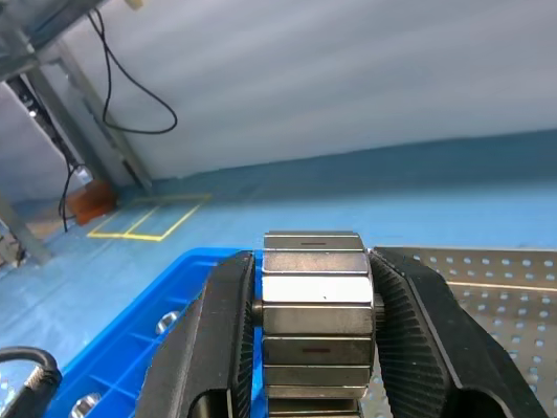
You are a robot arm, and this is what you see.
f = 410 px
Camera-to-spot at (282,27) range?
A: 62.9 cm
B: 187.8 cm
C: 130.4 cm
D: 90.5 cm
A
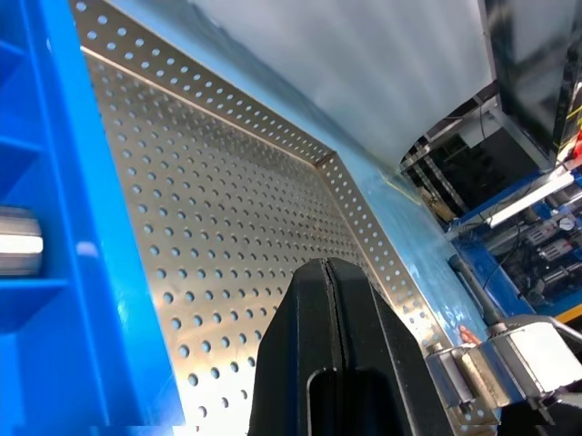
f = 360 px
Camera-to-spot at (268,59) range?
A: 11.3 cm
B: 20.6 cm
C: 68.7 cm
D: 37.6 cm
C
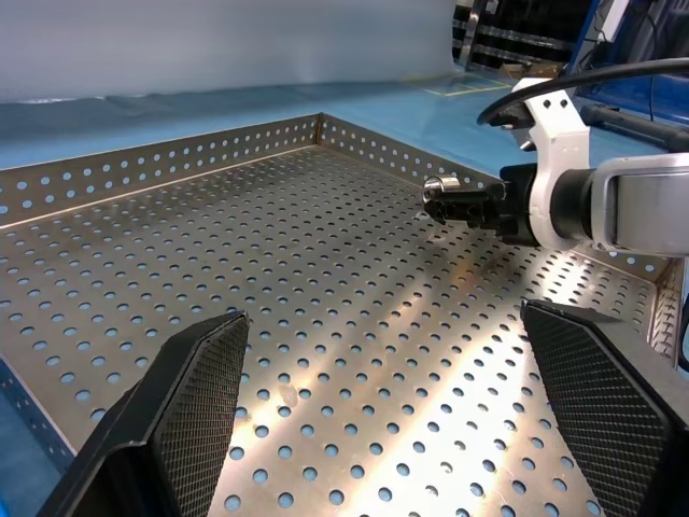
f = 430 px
Camera-to-spot at (28,337) range?
A: 21.4 cm
B: 50.9 cm
C: 33.0 cm
D: 78.5 cm
A
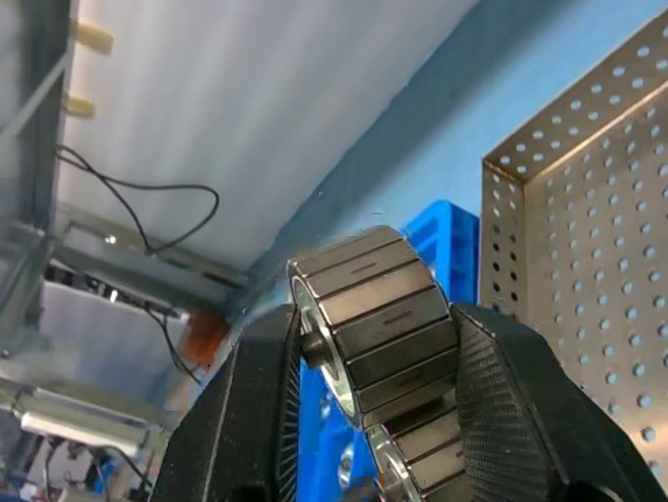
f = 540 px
Camera-to-spot at (559,97) range?
A: 133.9 cm
B: 32.9 cm
C: 52.5 cm
D: 83.8 cm
B
